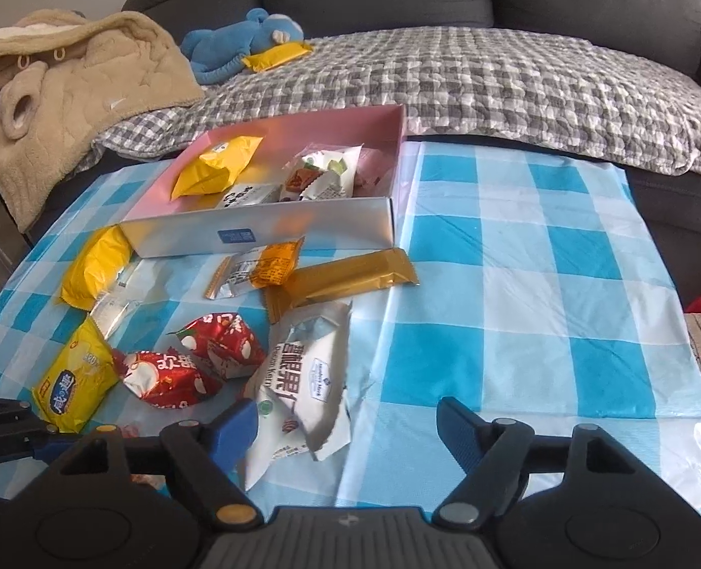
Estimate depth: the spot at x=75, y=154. 547 mm.
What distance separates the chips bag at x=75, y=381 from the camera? 209 mm.
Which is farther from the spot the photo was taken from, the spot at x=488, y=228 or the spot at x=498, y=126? The spot at x=498, y=126.
